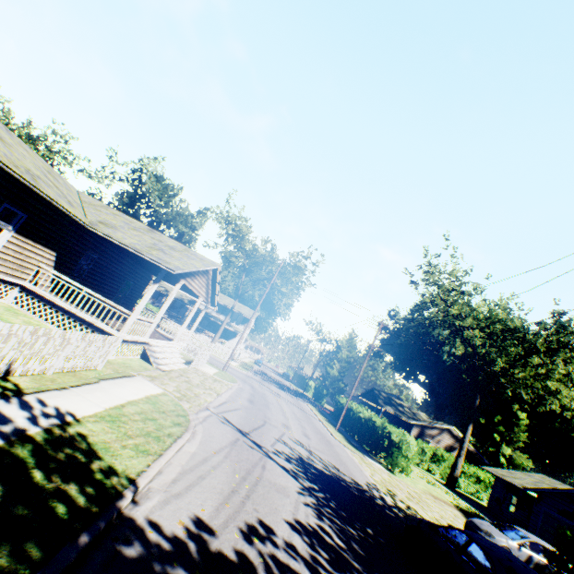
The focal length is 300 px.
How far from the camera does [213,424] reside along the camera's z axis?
11.1 m

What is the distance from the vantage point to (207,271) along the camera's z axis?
18.7 metres

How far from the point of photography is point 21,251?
39.3 feet

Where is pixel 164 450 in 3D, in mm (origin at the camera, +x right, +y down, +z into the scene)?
(-2920, 3917, 7068)

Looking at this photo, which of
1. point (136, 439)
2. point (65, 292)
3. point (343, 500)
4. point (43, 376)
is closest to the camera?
point (136, 439)

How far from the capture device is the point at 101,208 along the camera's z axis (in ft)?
57.8

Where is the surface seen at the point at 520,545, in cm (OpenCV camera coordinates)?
(1058, 1172, 1346)

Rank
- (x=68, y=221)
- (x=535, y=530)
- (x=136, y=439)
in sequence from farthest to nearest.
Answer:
(x=535, y=530), (x=68, y=221), (x=136, y=439)

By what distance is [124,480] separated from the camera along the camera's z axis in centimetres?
527

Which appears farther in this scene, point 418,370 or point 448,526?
point 418,370

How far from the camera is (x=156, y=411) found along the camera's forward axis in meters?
9.23

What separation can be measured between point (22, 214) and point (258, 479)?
1278 cm

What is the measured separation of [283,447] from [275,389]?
947 inches

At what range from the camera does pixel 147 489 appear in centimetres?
556

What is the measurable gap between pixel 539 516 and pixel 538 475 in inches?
554

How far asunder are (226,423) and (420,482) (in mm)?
21298

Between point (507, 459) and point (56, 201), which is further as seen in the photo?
point (507, 459)

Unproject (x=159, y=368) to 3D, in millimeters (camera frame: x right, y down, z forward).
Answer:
(-6571, 4209, 15192)

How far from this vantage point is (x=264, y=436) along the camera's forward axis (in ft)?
43.6

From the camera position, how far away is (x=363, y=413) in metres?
29.5

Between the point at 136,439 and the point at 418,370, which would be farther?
the point at 418,370

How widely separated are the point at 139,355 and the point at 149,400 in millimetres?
6506

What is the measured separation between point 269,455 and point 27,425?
7920 mm
